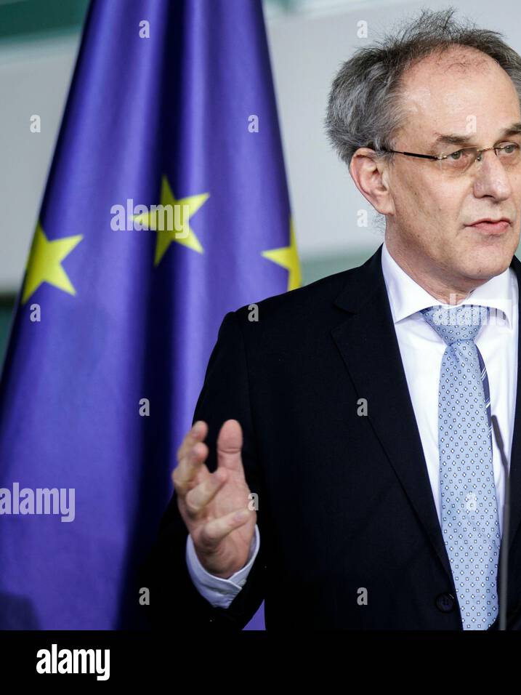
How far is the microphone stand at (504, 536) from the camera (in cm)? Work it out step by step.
Opposite edges: (498, 422), (504, 630)
Physical size ~ 18.3 cm
Size in the image = sqrt((504 - 498)**2 + (630 - 422)**2) = 208 px
Focal length ~ 2250 px
Depth = focal length * physical size / size in the image = 2250 * 18.3 / 208 = 198.0 cm
